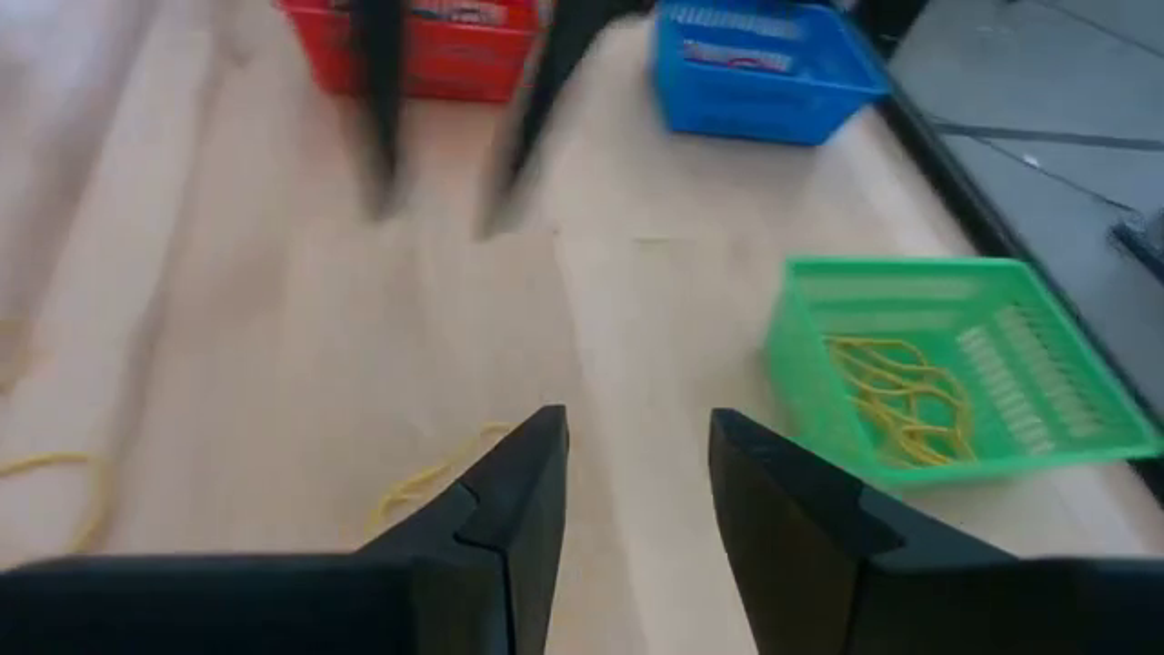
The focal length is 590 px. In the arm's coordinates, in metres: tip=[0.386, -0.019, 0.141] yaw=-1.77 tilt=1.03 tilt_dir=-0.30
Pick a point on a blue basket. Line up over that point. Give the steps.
Blue basket: at (721, 42)
Going straight down, the gripper lands at: (549, 615)
Error right in the picture: about 0.118 m
Error up in the picture: about 0.415 m
Picture right, in the arm's axes = (cos(yaw), sin(yaw)) = (cos(-1.77), sin(-1.77)) = (-0.198, -0.980)
Picture up, in the arm's axes = (-sin(yaw), cos(yaw)) = (0.980, -0.198)
Move = error right * picture right + error up * picture up = 0.118 * (-0.198, -0.980) + 0.415 * (0.980, -0.198) = (0.383, -0.198) m
Target = tip + move = (0.386, -0.019) + (0.383, -0.198) = (0.769, -0.217) m
Length of the move = sqrt(0.383^2 + (-0.198)^2) = 0.431 m
Lined up before moving (within 0.02 m)? 0.431 >= 0.02, so no
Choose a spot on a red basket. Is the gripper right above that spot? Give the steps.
Red basket: at (466, 57)
Going straight down, the gripper lands at: (549, 615)
Error right in the picture: about -0.068 m
Error up in the picture: about 0.295 m
Picture right, in the arm's axes = (cos(yaw), sin(yaw)) = (cos(-1.77), sin(-1.77)) = (-0.198, -0.980)
Picture up, in the arm's axes = (-sin(yaw), cos(yaw)) = (0.980, -0.198)
Move = error right * picture right + error up * picture up = -0.068 * (-0.198, -0.980) + 0.295 * (0.980, -0.198) = (0.303, 0.008) m
Target = tip + move = (0.386, -0.019) + (0.303, 0.008) = (0.689, -0.011) m
Length of the move = sqrt(0.303^2 + 0.008^2) = 0.303 m
Lined up (within 0.02 m)? 0.303 >= 0.02, so no
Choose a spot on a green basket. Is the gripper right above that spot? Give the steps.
Green basket: at (972, 308)
Going straight down, the gripper lands at: (549, 615)
Error right in the picture: about 0.232 m
Error up in the picture: about 0.162 m
Picture right, in the arm's axes = (cos(yaw), sin(yaw)) = (cos(-1.77), sin(-1.77)) = (-0.198, -0.980)
Picture up, in the arm's axes = (-sin(yaw), cos(yaw)) = (0.980, -0.198)
Move = error right * picture right + error up * picture up = 0.232 * (-0.198, -0.980) + 0.162 * (0.980, -0.198) = (0.113, -0.259) m
Target = tip + move = (0.386, -0.019) + (0.113, -0.259) = (0.499, -0.278) m
Length of the move = sqrt(0.113^2 + (-0.259)^2) = 0.283 m
Lined up (within 0.02 m)? 0.283 >= 0.02, so no
